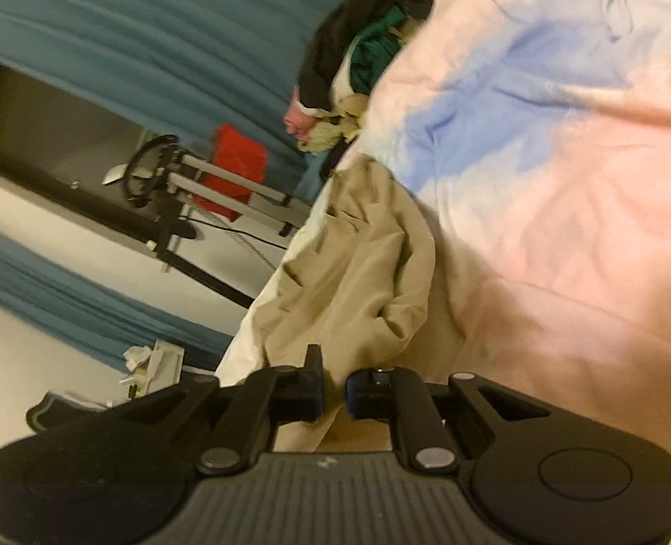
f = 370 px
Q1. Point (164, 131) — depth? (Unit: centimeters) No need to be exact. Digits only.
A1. 125

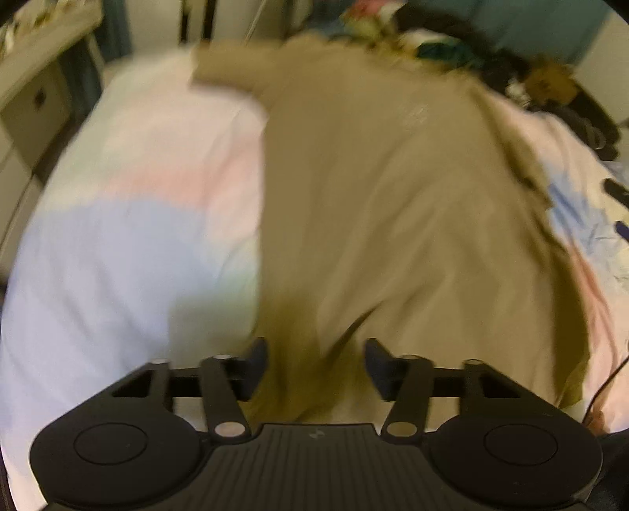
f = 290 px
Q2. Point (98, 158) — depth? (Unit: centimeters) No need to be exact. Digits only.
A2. 33

